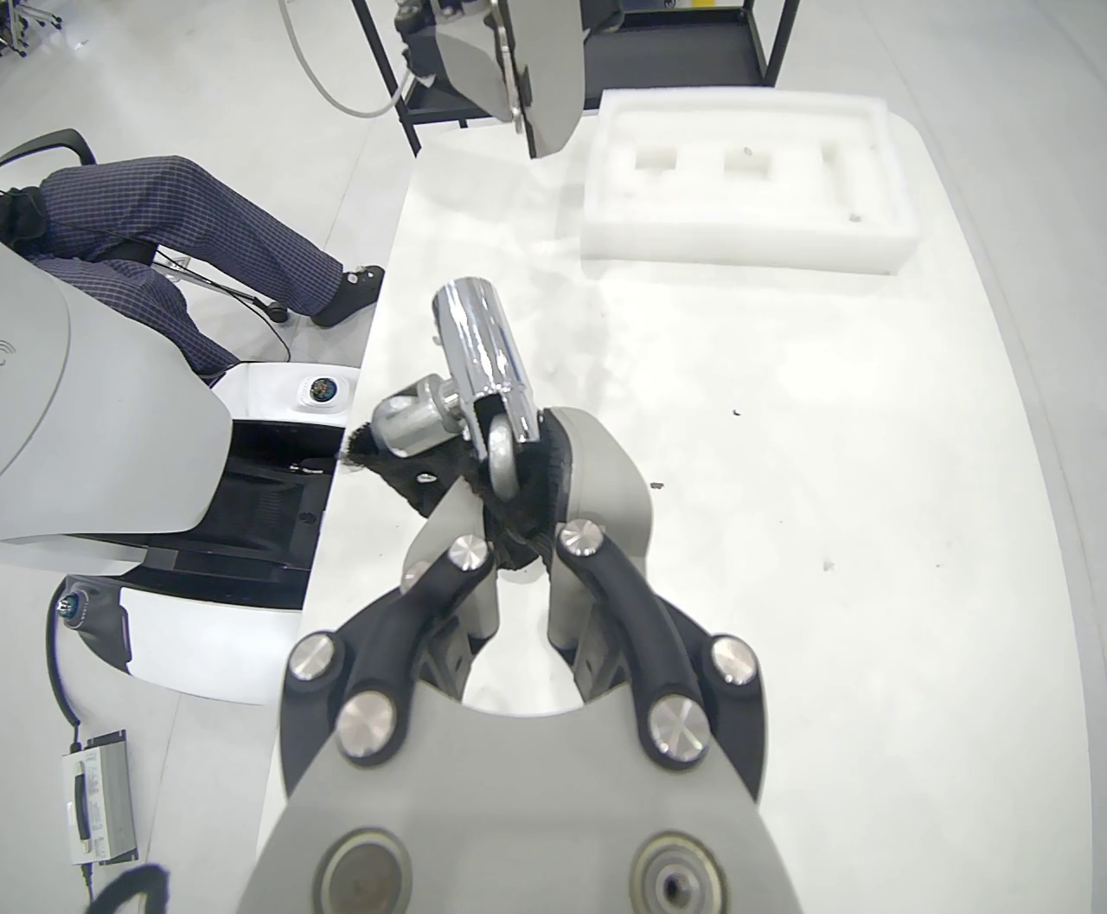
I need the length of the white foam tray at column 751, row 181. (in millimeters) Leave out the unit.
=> 310
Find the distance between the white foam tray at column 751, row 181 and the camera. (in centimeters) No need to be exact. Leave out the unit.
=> 38
